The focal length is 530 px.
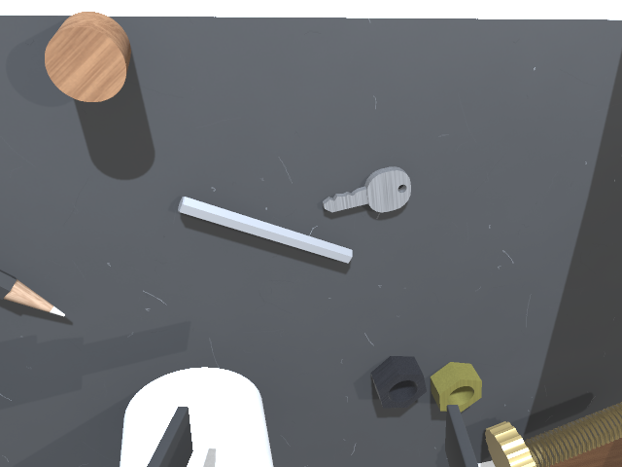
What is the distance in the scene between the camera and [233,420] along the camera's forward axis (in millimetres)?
241

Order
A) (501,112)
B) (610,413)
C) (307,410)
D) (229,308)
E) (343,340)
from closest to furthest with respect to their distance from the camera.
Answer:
(501,112) → (229,308) → (343,340) → (307,410) → (610,413)

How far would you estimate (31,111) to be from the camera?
0.599ft

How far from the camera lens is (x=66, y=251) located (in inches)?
8.39

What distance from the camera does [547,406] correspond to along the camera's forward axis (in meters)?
0.349

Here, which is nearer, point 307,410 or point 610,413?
point 307,410

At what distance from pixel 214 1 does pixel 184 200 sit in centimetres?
7.2

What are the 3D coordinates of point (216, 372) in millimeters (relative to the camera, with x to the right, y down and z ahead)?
(-46, 67, 262)

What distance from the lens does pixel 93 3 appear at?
16.9cm

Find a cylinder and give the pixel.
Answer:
[88, 56]

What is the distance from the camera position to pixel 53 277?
218 millimetres

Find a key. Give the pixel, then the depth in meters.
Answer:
(375,193), 0.224 meters

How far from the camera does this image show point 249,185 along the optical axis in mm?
214

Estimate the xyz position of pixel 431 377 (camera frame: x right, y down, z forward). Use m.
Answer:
(0.069, 0.083, 0.304)

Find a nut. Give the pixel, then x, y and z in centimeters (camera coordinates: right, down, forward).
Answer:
(396, 374), at (4.5, 7.4, 27.7)

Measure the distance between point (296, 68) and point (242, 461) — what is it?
6.32 inches

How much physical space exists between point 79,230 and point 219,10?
98 millimetres

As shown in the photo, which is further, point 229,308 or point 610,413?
point 610,413

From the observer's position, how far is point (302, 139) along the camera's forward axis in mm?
208

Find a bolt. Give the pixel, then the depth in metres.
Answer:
(561, 438), 0.328 metres

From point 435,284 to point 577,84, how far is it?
11.2cm
